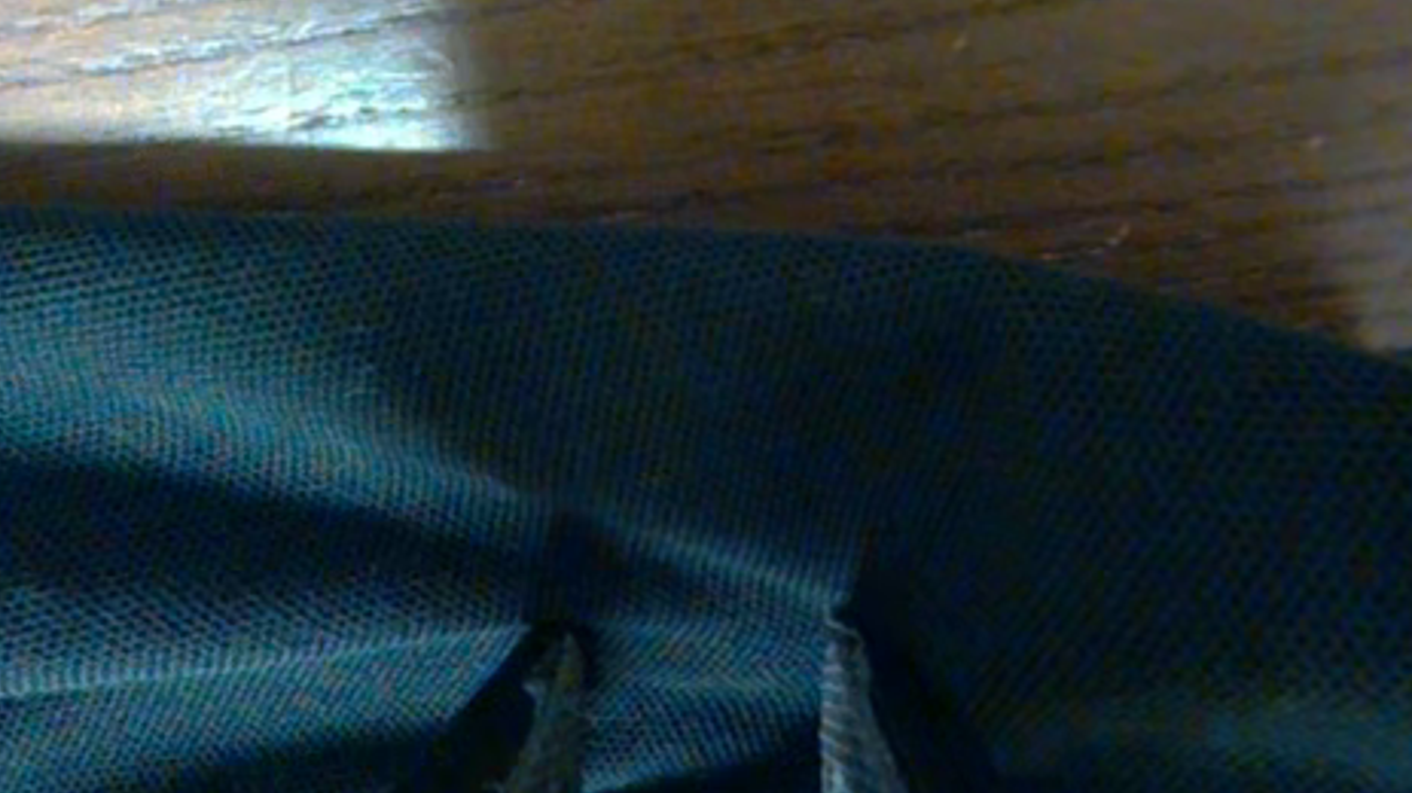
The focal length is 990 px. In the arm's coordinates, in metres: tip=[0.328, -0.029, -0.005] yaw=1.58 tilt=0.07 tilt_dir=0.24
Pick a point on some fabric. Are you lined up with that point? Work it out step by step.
Fabric: at (196, 474)
Where the gripper would land: (702, 697)
Gap right in the picture ≈ -0.045 m
Gap up in the picture ≈ 0.024 m
Picture right, in the arm's axes = (cos(yaw), sin(yaw)) = (cos(1.58), sin(1.58)) = (-0.009, 1.000)
Picture up, in the arm's axes = (-sin(yaw), cos(yaw)) = (-1.000, -0.009)
Move = gap right · picture right + gap up · picture up = -0.045 · (-0.009, 1.000) + 0.024 · (-1.000, -0.009) = (-0.024, -0.045) m
Target = tip + move = (0.328, -0.029) + (-0.024, -0.045) = (0.304, -0.074) m
Length of the move = √((-0.024)² + (-0.045)²) = 0.051 m
Lined up (within 0.02 m)? 0.051 ≥ 0.02, so no
